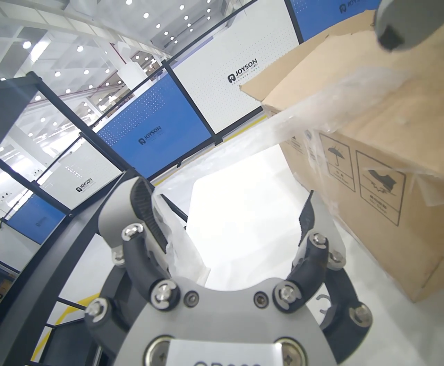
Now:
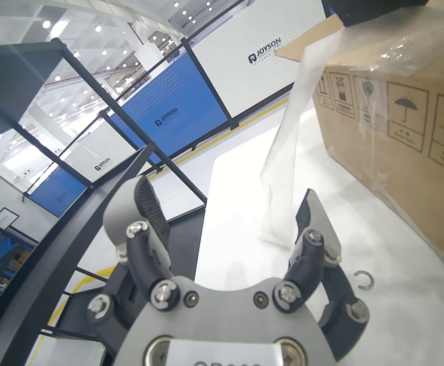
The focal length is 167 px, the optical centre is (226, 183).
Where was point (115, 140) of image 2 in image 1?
[98, 159]
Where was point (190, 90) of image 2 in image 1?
[173, 109]
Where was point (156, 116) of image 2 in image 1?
[140, 135]
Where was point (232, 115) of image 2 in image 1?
[215, 132]
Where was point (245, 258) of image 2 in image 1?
[220, 284]
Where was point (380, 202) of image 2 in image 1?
[338, 225]
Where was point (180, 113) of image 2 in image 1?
[165, 131]
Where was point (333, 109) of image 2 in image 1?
[289, 143]
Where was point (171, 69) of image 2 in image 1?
[154, 89]
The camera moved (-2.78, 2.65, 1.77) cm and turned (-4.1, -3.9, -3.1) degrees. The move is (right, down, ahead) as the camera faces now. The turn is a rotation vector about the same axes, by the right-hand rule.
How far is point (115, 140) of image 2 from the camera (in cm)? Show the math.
In image 1: (98, 159)
Lens distortion: too large to triangulate
Estimated depth ≈ 240.3 cm
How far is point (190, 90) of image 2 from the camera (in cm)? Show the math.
In image 1: (173, 109)
Lens distortion: small
Corrected for the turn = (173, 109) rotated by (4.1, 3.9, 3.1) degrees = (188, 93)
Disparity in y = 93 − 90 = 3 px, too small to triangulate
Estimated depth ≈ 209.1 cm
